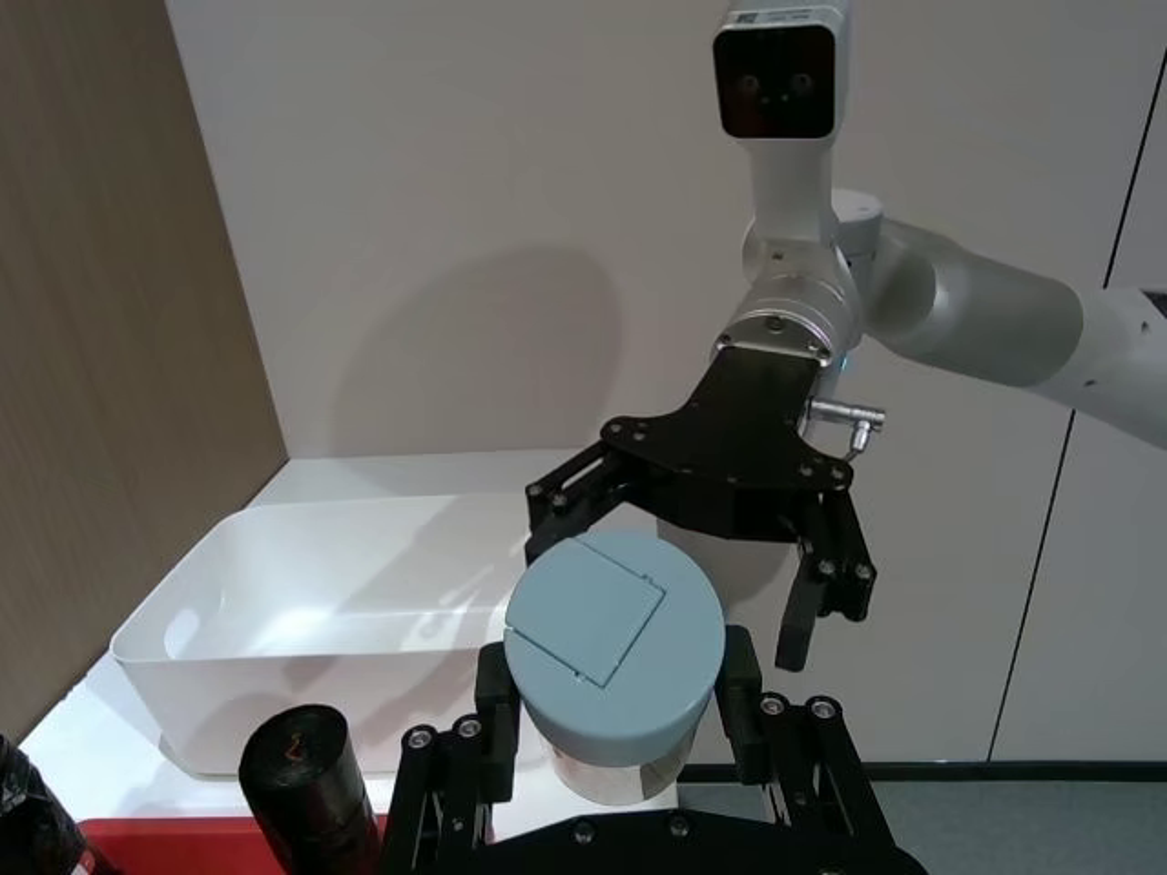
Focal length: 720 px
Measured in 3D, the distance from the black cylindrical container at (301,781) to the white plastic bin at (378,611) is 36.1 cm.
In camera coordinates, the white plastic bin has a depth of 64.9 cm.
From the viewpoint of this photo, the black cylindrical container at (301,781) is 29.5 cm away.
